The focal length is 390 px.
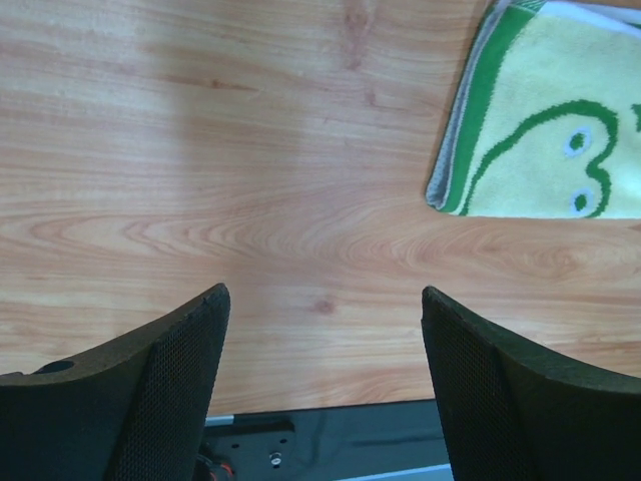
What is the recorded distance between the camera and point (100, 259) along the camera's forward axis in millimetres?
213

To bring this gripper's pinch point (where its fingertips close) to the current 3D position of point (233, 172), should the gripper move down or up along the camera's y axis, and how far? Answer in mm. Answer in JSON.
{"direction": "up", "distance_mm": 57}

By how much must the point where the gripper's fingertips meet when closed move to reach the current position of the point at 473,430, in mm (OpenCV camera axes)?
(38, 26, -52)

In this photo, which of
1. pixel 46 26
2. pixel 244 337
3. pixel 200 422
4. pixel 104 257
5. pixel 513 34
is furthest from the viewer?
pixel 244 337

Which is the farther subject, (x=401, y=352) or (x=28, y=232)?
(x=401, y=352)

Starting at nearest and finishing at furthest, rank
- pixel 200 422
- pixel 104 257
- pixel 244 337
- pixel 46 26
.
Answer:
pixel 200 422 → pixel 46 26 → pixel 104 257 → pixel 244 337

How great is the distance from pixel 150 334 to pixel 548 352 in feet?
0.309

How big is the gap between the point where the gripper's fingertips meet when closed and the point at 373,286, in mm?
129

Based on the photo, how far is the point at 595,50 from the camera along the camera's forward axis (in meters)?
0.194

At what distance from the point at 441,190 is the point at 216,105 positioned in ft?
0.442

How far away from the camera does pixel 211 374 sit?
126 millimetres

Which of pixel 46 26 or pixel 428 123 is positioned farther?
pixel 428 123

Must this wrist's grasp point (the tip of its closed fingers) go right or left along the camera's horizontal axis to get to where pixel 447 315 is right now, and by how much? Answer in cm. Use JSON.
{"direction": "right", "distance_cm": 3.8}

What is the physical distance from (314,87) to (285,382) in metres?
0.221

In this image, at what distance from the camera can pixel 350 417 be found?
352mm

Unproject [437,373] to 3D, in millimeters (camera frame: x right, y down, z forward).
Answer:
(36, 43, 128)

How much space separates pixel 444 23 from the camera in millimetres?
188

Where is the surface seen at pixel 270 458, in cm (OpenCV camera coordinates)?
(-5.1, 19.5, 35.2)

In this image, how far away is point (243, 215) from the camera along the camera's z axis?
0.219m

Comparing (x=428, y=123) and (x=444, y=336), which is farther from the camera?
(x=428, y=123)

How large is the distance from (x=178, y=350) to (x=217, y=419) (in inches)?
9.69

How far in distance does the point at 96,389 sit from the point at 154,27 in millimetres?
154

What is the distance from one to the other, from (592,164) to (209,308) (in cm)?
25.2

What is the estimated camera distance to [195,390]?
11.2 centimetres

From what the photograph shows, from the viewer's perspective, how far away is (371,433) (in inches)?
14.67

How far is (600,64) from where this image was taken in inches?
7.85

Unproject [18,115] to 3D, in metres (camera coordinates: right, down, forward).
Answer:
(-0.133, -0.055, 0.167)
